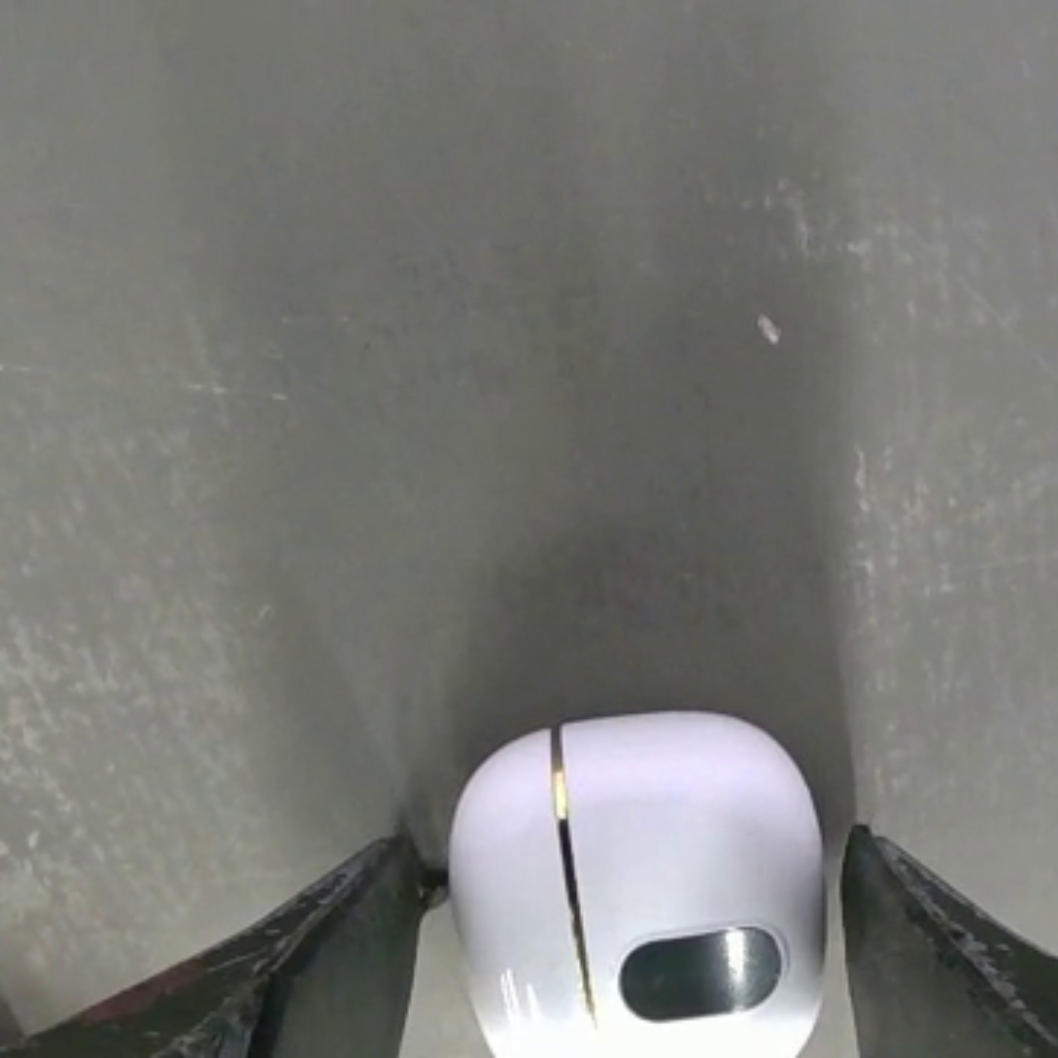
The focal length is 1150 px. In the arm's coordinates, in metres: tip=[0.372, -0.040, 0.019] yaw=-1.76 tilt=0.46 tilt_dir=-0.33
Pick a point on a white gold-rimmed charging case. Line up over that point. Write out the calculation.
White gold-rimmed charging case: pixel (636, 855)
Going straight down, the gripper lands at: (629, 857)
Offset right in the picture ≈ 0.000 m
Offset up in the picture ≈ 0.009 m
Picture right, in the arm's axes = (cos(yaw), sin(yaw)) = (cos(-1.76), sin(-1.76)) = (-0.188, -0.982)
Picture up, in the arm's axes = (-sin(yaw), cos(yaw)) = (0.982, -0.188)
Move = offset right × picture right + offset up × picture up = 0.000 × (-0.188, -0.982) + 0.009 × (0.982, -0.188) = (0.009, -0.002) m
Goal = tip + move = (0.372, -0.040) + (0.009, -0.002) = (0.381, -0.042) m
Length of the move = √(0.009² + (-0.002)²) = 0.009 m
Lined up before the move (within 0.02 m)? 0.009 < 0.02, so yes
